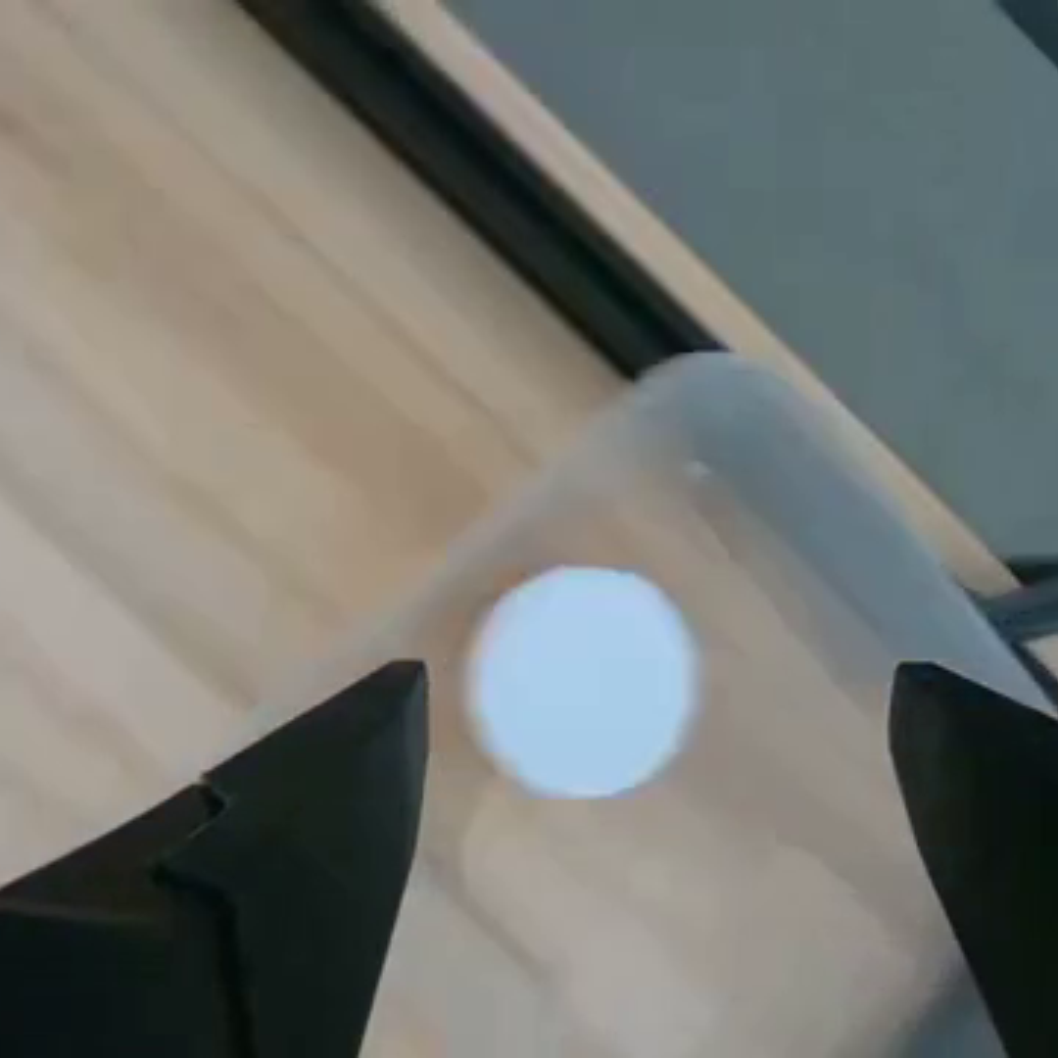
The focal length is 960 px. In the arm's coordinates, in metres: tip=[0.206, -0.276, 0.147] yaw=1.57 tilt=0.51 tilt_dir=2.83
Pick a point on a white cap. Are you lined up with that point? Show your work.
White cap: at (586, 683)
Where the gripper would land: (569, 676)
Offset right in the image ≈ 0.003 m
Offset up in the image ≈ -0.001 m
Image right, in the arm's axes = (cos(yaw), sin(yaw)) = (cos(1.57), sin(1.57)) = (0.001, 1.000)
Image up, in the arm's axes = (-sin(yaw), cos(yaw)) = (-1.000, 0.001)
Move = offset right * image right + offset up * image up = 0.003 * (0.001, 1.000) + (-0.001) * (-1.000, 0.001) = (0.001, 0.003) m
Target = tip + move = (0.206, -0.276) + (0.001, 0.003) = (0.207, -0.273) m
Distance to move = sqrt(0.001^2 + 0.003^2) = 0.003 m
Lined up (within 0.02 m)? 0.003 < 0.02, so yes
